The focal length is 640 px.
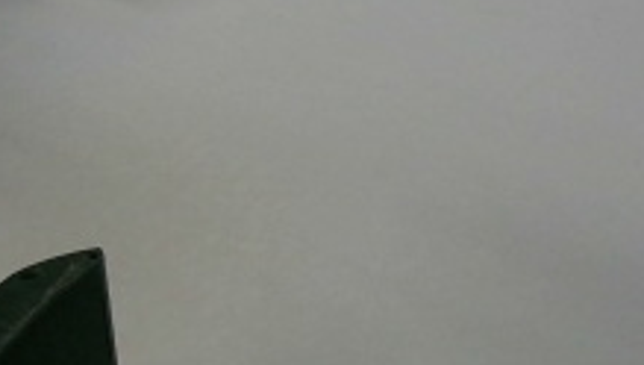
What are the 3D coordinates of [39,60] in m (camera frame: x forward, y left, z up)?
(0.309, 0.132, 0.057)

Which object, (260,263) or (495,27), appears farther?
(495,27)

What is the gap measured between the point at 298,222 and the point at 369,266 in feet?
0.098

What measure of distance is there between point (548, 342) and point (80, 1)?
0.302 meters

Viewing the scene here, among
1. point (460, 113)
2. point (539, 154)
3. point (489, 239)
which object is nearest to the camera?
point (489, 239)

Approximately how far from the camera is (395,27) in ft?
0.916

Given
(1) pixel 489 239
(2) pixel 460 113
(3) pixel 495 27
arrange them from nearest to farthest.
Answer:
(1) pixel 489 239, (2) pixel 460 113, (3) pixel 495 27

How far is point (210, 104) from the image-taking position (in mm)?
258

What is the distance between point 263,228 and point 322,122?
0.054 meters

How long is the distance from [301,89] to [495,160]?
3.38 inches

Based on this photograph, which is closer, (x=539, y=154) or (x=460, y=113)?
(x=539, y=154)

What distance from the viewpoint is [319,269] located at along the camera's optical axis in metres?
0.185

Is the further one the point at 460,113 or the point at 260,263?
the point at 460,113

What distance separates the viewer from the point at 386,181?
0.686 feet

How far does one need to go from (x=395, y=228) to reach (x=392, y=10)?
134 mm

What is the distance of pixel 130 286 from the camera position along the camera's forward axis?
0.192 metres

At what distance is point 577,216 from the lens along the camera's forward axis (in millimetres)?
184

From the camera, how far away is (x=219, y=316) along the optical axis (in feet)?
0.586

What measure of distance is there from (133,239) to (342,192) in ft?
0.227

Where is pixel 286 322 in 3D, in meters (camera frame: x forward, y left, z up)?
(0.174, 0.009, -0.038)

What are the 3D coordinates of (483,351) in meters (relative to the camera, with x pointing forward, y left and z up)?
(0.157, -0.041, -0.043)

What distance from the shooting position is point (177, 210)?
21.5 centimetres

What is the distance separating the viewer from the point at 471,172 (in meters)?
0.206
